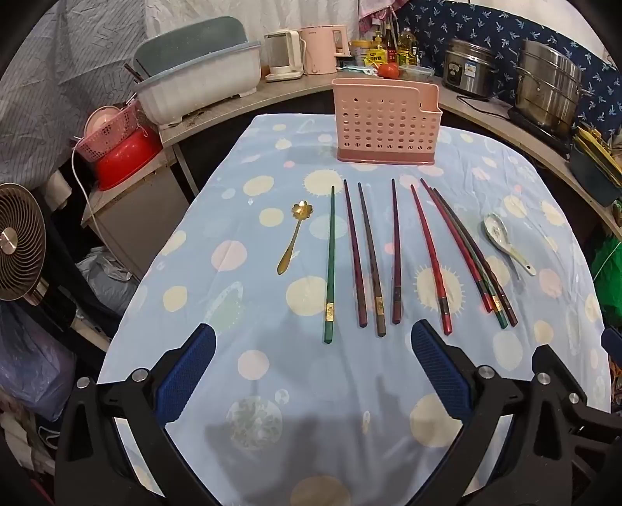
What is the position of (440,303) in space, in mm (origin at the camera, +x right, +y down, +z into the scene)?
(135, 53, 222)

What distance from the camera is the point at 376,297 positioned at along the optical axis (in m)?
0.235

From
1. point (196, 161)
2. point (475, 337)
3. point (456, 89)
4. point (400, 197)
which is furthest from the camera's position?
point (456, 89)

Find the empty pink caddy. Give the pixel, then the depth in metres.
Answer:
(384, 121), 0.339 metres

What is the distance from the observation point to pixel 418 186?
1.136 feet

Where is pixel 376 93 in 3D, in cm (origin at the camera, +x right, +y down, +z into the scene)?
(10.1, -24.6, 30.3)

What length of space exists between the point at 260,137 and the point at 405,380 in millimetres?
528

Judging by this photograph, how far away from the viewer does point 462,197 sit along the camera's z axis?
1.055ft

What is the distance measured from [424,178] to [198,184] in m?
0.628

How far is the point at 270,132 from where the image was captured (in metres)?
0.504

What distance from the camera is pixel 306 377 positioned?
0.192 metres

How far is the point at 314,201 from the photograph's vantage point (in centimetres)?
34.3

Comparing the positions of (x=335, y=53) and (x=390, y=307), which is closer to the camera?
(x=390, y=307)

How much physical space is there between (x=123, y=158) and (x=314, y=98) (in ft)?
2.122

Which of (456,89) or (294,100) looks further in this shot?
(456,89)

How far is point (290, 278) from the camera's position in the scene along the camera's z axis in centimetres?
26.2

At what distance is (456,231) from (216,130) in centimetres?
63.3

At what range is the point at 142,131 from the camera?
1.860ft

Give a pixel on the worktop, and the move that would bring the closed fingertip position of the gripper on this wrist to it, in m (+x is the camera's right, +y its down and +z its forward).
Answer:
[272, 370], offset (-0.036, 0.072, 0.067)
